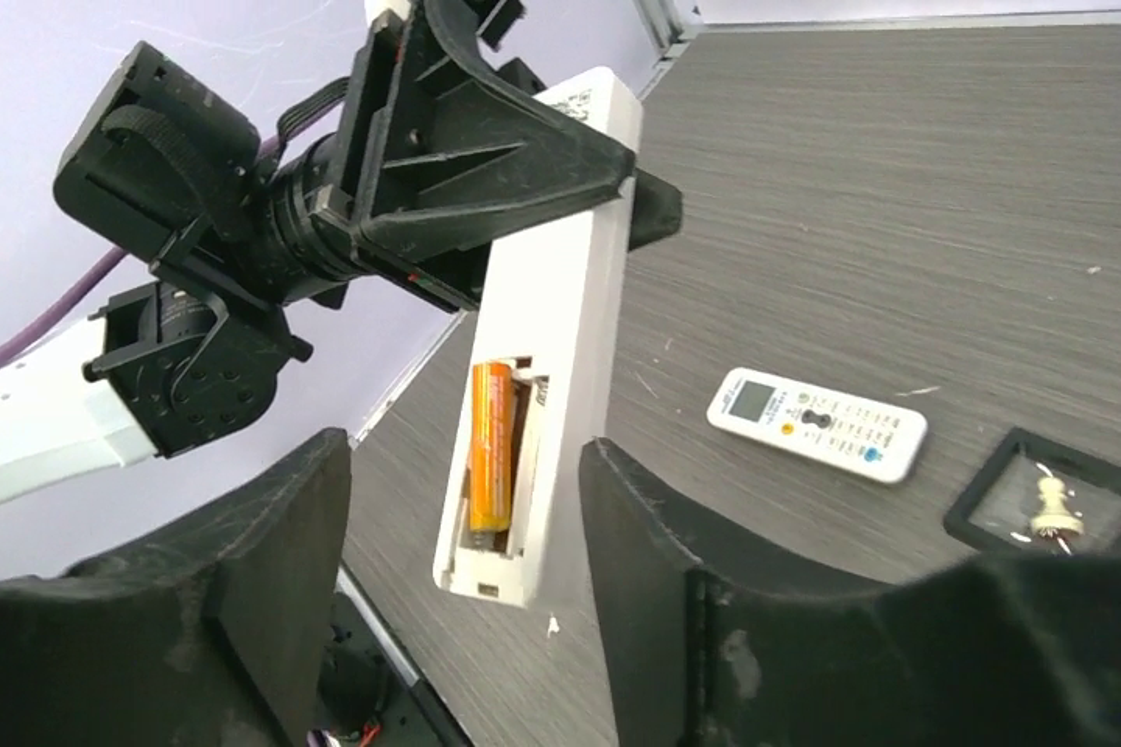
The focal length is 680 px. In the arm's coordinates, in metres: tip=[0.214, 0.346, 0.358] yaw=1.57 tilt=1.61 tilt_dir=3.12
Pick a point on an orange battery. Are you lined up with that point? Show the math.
Orange battery: at (494, 385)
Going straight down, the gripper lands at: (519, 499)
Gap right in the picture: about 0.001 m
Gap up in the picture: about 0.027 m
Picture right, in the arm's axes = (cos(yaw), sin(yaw)) = (cos(1.57), sin(1.57)) = (0.001, 1.000)
Picture up, in the arm's axes = (-sin(yaw), cos(yaw)) = (-1.000, 0.001)
Move = gap right * picture right + gap up * picture up = 0.001 * (0.001, 1.000) + 0.027 * (-1.000, 0.001) = (-0.027, 0.001) m
Goal = tip + move = (0.214, 0.346) + (-0.027, 0.001) = (0.187, 0.347) m
Distance to move = sqrt((-0.027)^2 + 0.001^2) = 0.027 m
Lined up (within 0.02 m)? 0.027 >= 0.02, so no
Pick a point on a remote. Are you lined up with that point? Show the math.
Remote: at (846, 431)
Going straight down, the gripper lands at: (519, 499)
Gap right in the picture: about 0.074 m
Gap up in the picture: about 0.170 m
Picture right, in the arm's axes = (cos(yaw), sin(yaw)) = (cos(1.57), sin(1.57)) = (0.001, 1.000)
Picture up, in the arm's axes = (-sin(yaw), cos(yaw)) = (-1.000, 0.001)
Move = gap right * picture right + gap up * picture up = 0.074 * (0.001, 1.000) + 0.170 * (-1.000, 0.001) = (-0.170, 0.074) m
Goal = tip + move = (0.214, 0.346) + (-0.170, 0.074) = (0.044, 0.420) m
Distance to move = sqrt((-0.170)^2 + 0.074^2) = 0.185 m
Lined up (within 0.02 m)? 0.185 >= 0.02, so no
